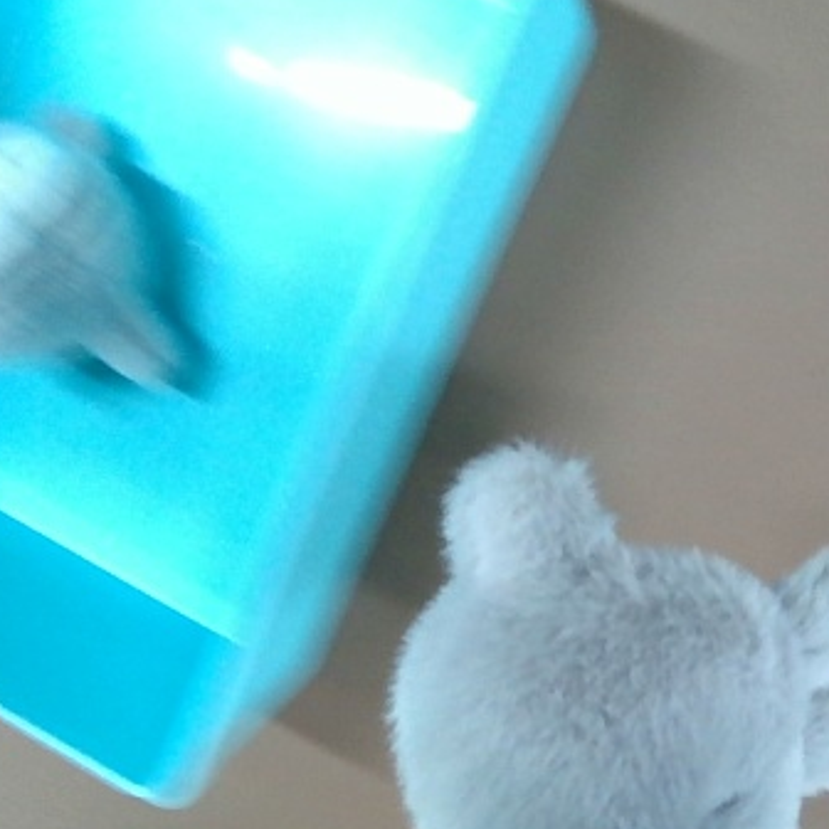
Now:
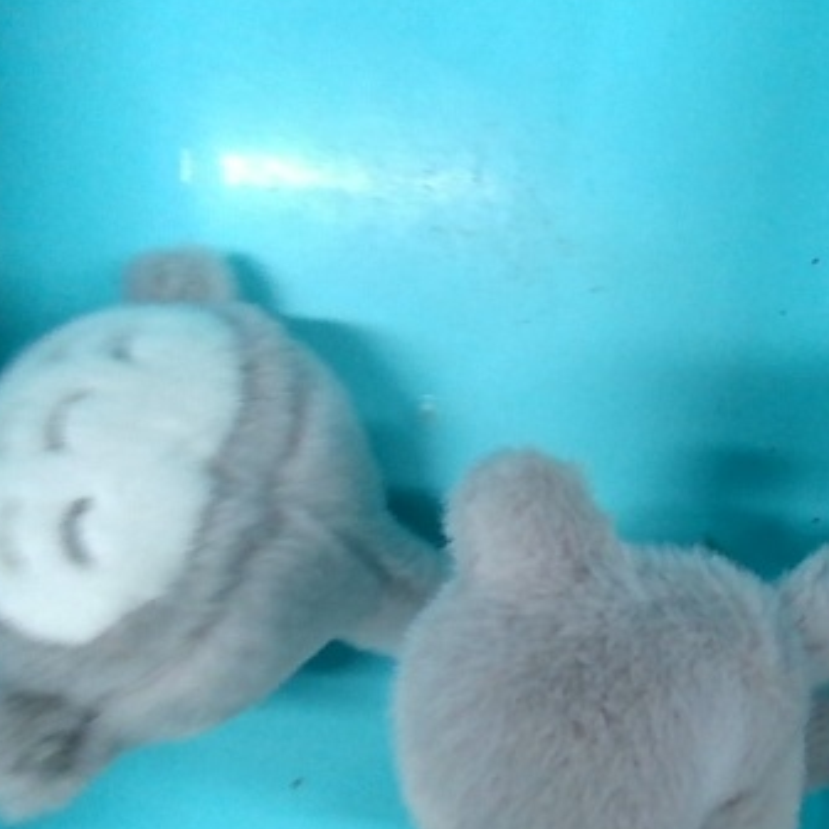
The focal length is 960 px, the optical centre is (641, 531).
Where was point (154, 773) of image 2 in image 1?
out of view
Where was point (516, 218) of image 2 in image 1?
[271, 156]
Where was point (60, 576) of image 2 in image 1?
out of view
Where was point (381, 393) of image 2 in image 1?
[174, 230]
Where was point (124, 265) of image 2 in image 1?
[57, 111]
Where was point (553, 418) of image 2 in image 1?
[263, 277]
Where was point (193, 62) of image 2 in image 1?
[124, 13]
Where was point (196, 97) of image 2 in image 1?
[120, 32]
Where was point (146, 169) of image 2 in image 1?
[84, 62]
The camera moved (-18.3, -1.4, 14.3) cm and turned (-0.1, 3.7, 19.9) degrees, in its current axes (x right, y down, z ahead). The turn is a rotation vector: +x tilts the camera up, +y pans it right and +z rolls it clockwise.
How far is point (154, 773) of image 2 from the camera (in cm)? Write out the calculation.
Match in image 1: out of view, so can't triangulate
Depth ≈ 25.8 cm
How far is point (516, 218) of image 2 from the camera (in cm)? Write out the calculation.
Match in image 1: (271, 156)
Lens distortion: small
With the camera's turn undone = (271, 156) rotated by (0.1, -3.7, -19.9) degrees = (88, 306)
Parallax in x = 88 - 516 = -428 px
Pixels from centre = 88 - 641 = -553 px
Depth = (focal length * move right - pixels from centre * move ahead) / parallax = (960 * (-18.3) - (-553) * 14.3) / (-428) = (-17568 - (-7907.9)) / (-428) = -9660.1 / (-428) = 22.6 cm
